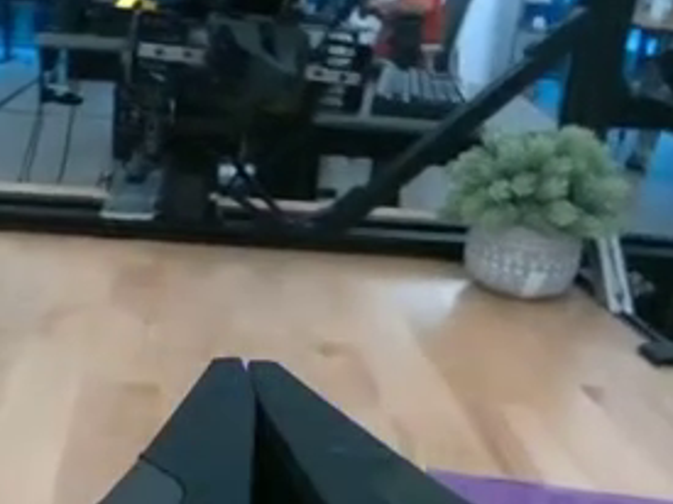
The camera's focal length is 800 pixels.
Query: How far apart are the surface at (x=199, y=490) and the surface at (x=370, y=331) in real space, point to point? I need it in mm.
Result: 542 millimeters
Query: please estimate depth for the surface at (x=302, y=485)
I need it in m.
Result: 0.075 meters
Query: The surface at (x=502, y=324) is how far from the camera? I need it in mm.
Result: 660 millimeters
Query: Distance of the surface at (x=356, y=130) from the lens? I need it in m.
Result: 1.159 meters
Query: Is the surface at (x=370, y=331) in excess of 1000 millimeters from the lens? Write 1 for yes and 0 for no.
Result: 0
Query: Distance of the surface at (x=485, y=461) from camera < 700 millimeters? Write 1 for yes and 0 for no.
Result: 1
